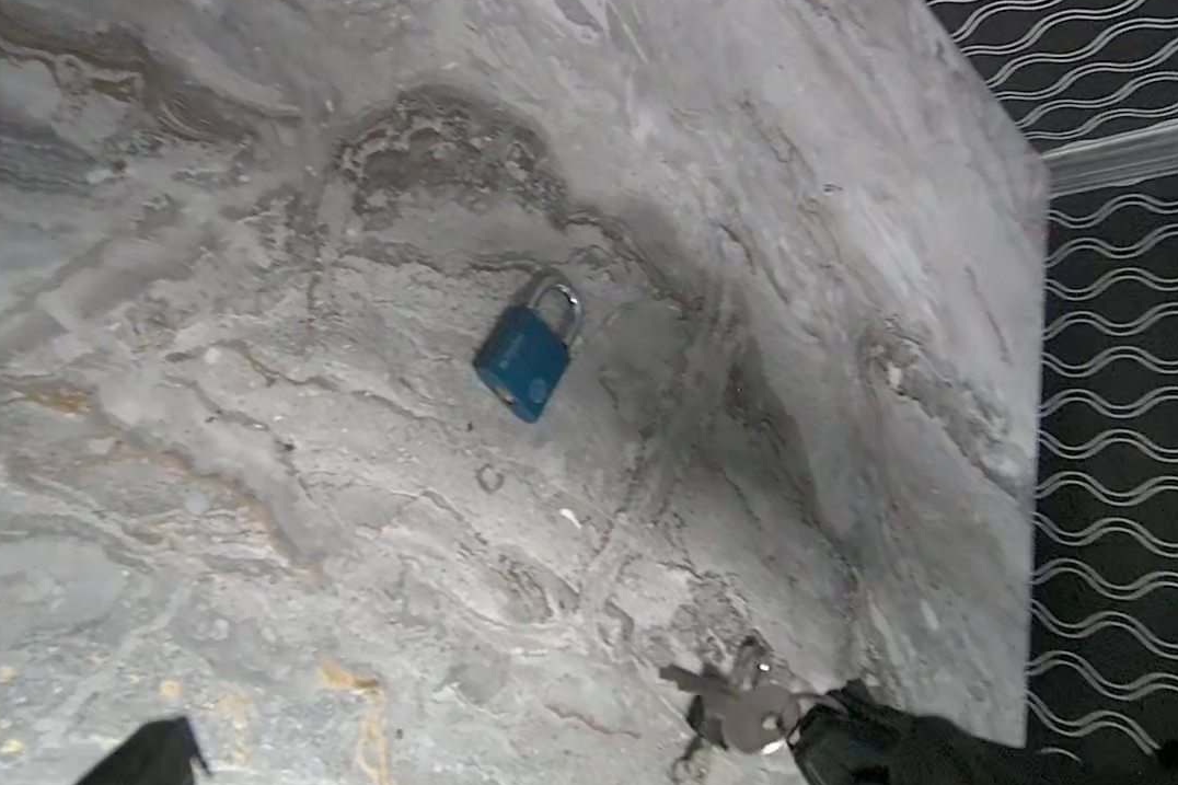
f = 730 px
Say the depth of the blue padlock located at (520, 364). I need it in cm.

31.8cm

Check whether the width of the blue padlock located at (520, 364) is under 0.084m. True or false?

true

